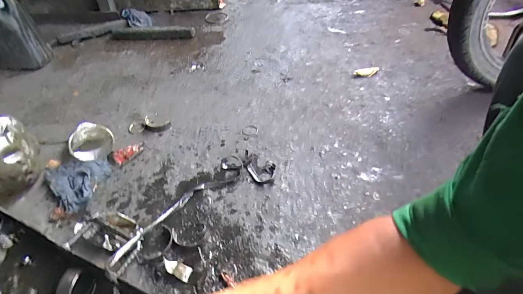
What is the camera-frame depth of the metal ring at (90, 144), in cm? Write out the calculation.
Edge pixels: (67, 141), (114, 141)
Real size parallel to the image plane: about 11.6 cm
Apparent size = 114 - 67 = 47 px
Focal length: about 310 px
Depth = focal length * real size / apparent size = 310 * 11.6 / 47 = 76.5 cm
